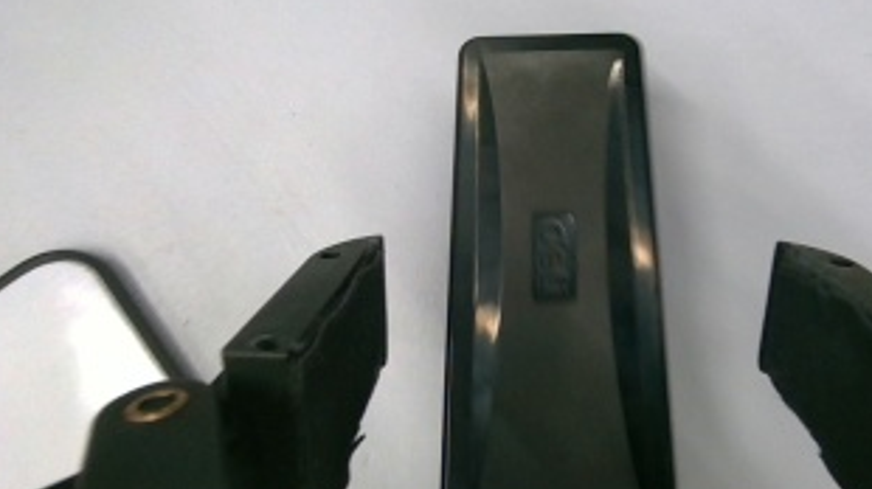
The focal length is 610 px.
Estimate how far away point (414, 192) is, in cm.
17.6
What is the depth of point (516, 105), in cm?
15.4
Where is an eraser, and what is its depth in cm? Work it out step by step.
Position in the image: (558, 279)
Endpoints: (451, 288), (656, 288)
Size in pixels = 656 - 451 = 205 px
True size: about 4.7 cm
Distance from the camera = focal length * true size / size in pixels = 610 * 4.7 / 205 = 14.0 cm
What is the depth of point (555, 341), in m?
0.137
